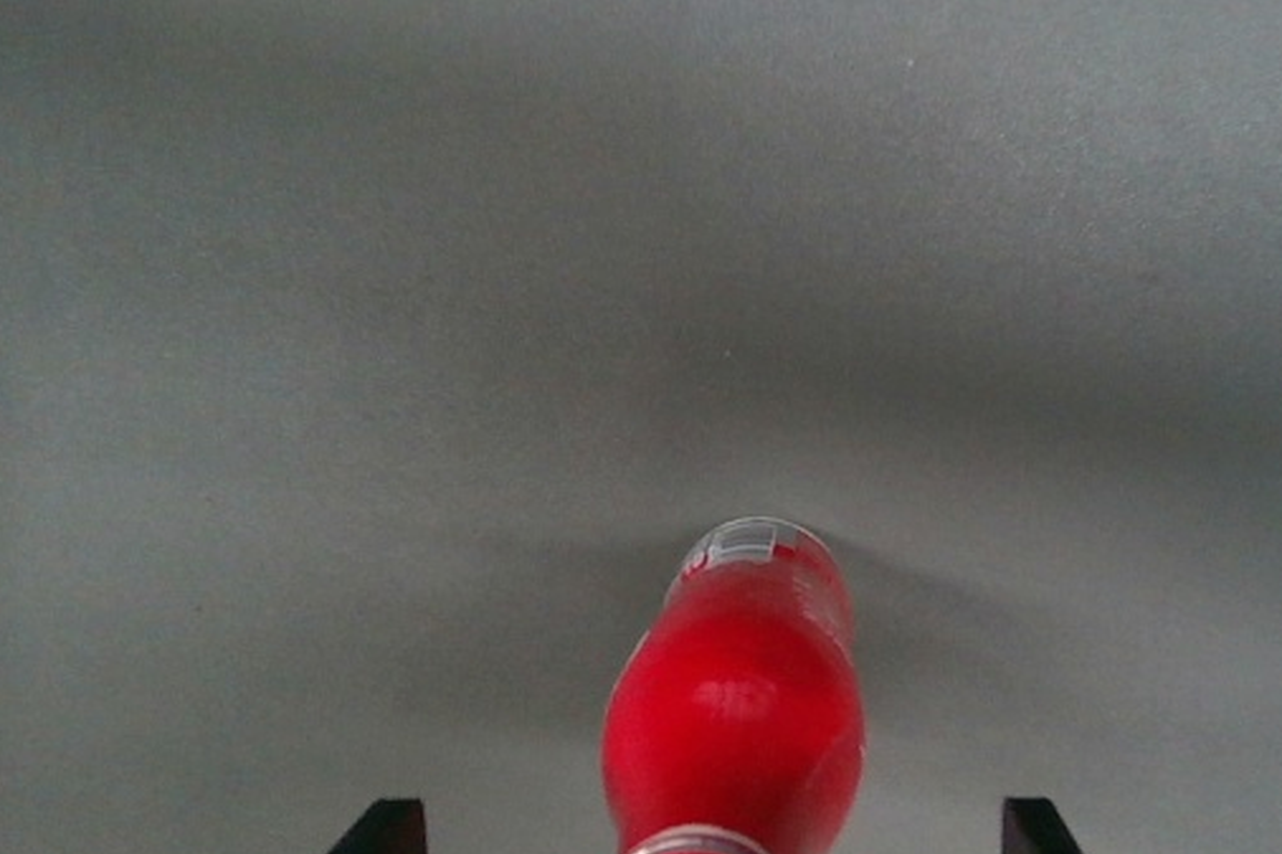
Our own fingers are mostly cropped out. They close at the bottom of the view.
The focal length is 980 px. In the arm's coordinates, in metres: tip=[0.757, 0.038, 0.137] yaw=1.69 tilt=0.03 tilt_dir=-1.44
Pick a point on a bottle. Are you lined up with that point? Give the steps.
Bottle: at (733, 746)
Spot straight below the gripper: (702, 817)
Gap right in the image ≈ 0.004 m
Gap up in the image ≈ 0.012 m
Image right, in the arm's axes = (cos(yaw), sin(yaw)) = (cos(1.69), sin(1.69)) = (-0.119, 0.993)
Image up, in the arm's axes = (-sin(yaw), cos(yaw)) = (-0.993, -0.119)
Move = gap right × image right + gap up × image up = 0.004 × (-0.119, 0.993) + 0.012 × (-0.993, -0.119) = (-0.012, 0.003) m
Goal = tip + move = (0.757, 0.038) + (-0.012, 0.003) = (0.745, 0.041) m
Length of the move = √((-0.012)² + 0.003²) = 0.012 m
Lined up (within 0.02 m)? 0.012 < 0.02, so yes
